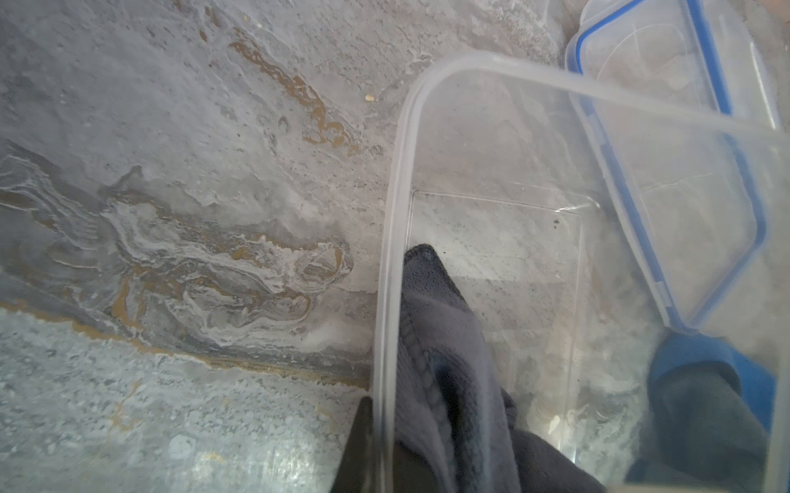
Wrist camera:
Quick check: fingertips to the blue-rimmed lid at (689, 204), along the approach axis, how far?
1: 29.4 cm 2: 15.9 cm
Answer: 2
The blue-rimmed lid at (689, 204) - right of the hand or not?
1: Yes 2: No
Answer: 1
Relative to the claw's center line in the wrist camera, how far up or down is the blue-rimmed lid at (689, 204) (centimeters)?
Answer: up by 1.8 cm
